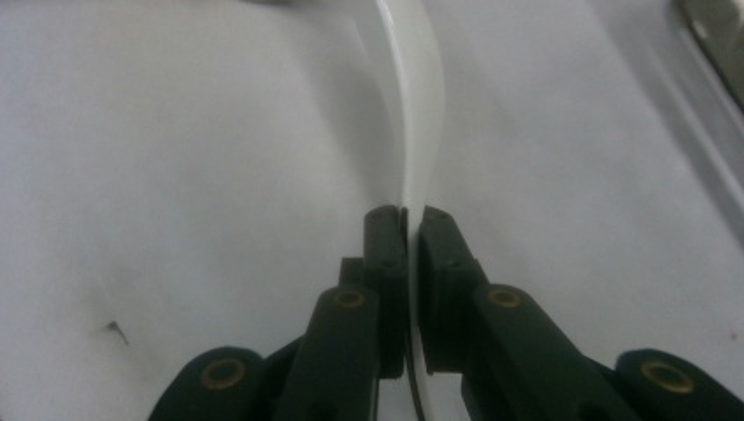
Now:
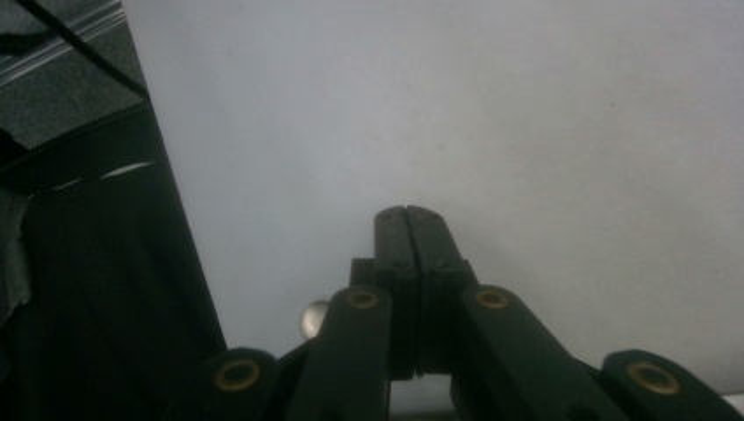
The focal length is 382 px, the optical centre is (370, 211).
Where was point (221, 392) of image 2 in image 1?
on the gripper
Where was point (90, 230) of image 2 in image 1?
out of view
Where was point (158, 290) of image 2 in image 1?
out of view
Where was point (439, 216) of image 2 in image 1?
moved
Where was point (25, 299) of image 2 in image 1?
out of view
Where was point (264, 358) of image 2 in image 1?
on the gripper
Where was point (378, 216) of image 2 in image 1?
moved
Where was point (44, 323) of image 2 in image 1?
out of view
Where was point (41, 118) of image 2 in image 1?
out of view
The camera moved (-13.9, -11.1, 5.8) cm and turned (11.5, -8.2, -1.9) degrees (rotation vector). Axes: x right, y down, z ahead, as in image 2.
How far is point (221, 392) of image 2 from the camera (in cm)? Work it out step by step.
In image 1: it moves with the camera, so can't triangulate
Depth by eye: about 5.3 cm
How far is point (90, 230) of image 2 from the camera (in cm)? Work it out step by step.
In image 1: out of view, so can't triangulate
Depth by eye: about 18.8 cm
